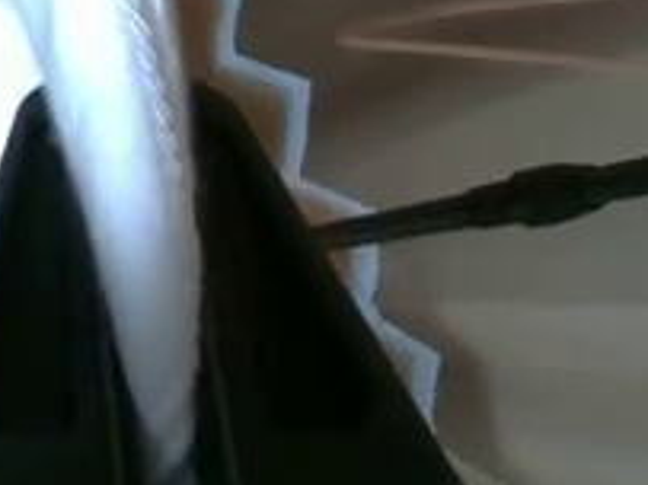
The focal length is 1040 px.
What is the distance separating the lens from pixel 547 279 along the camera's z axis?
1189 mm

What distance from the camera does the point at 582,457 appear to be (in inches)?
49.64

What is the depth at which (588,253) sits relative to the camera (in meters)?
1.105

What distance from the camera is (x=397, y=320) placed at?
1388mm

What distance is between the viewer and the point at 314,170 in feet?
4.760

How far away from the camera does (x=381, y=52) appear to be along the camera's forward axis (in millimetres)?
1228

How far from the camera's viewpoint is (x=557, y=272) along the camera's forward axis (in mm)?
1172

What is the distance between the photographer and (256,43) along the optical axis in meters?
1.405

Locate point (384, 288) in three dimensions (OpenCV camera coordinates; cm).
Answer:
(6.9, 5.6, 137.5)

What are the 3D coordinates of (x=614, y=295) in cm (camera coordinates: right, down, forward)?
(26.5, 4.6, 109.3)

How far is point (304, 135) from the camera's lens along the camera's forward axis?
1418 millimetres
